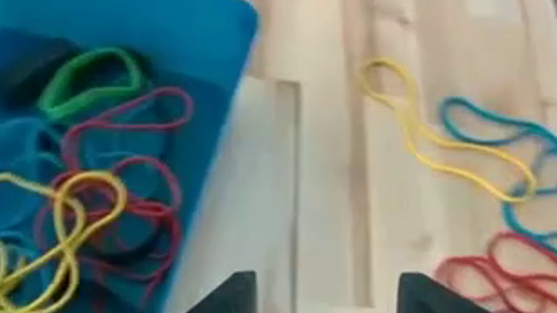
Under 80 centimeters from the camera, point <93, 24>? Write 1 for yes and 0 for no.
1
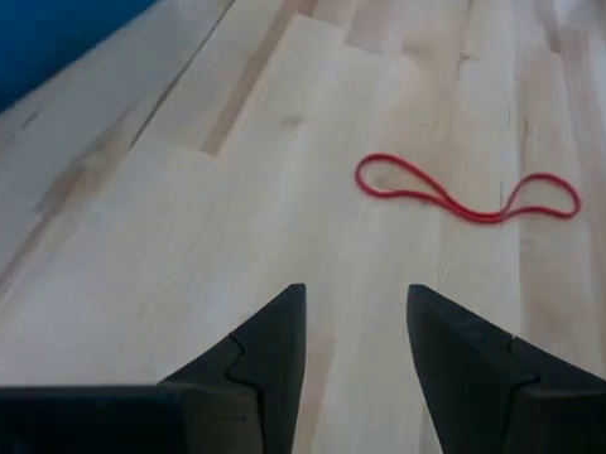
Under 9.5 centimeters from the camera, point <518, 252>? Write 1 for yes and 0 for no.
0
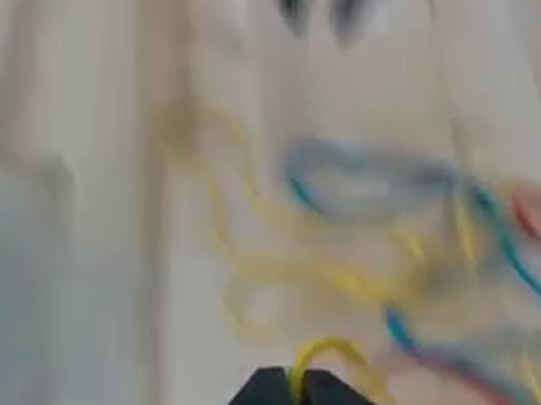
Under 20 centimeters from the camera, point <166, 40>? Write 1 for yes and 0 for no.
0
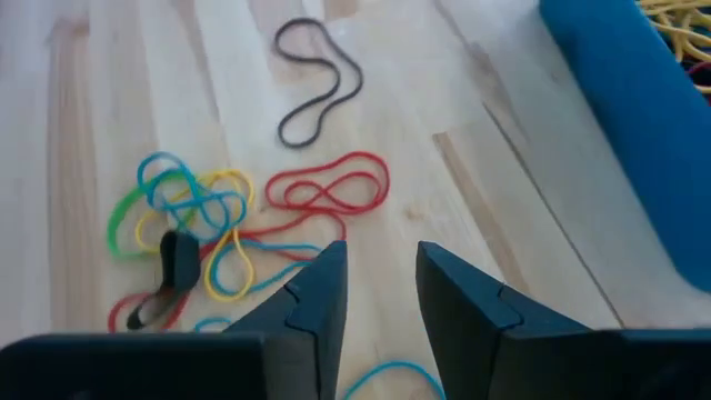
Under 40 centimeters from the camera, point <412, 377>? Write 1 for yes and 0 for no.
1
